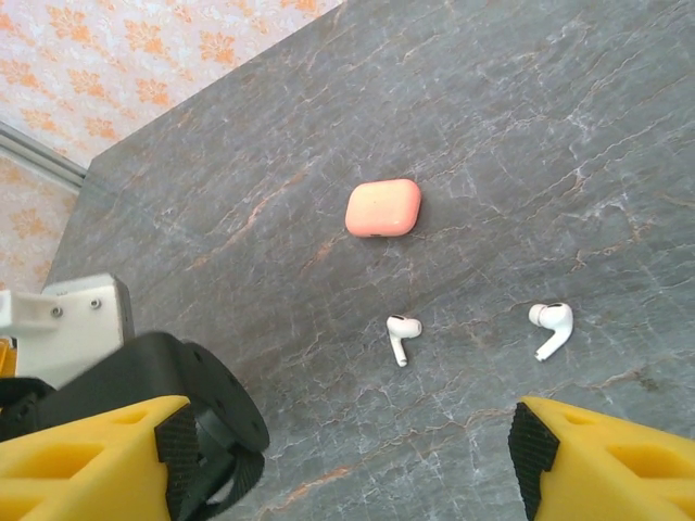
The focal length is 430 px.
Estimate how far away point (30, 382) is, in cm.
17.1
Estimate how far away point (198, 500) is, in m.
0.153
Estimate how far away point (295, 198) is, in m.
0.408
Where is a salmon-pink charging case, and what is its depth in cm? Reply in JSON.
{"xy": [382, 206], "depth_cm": 31.5}
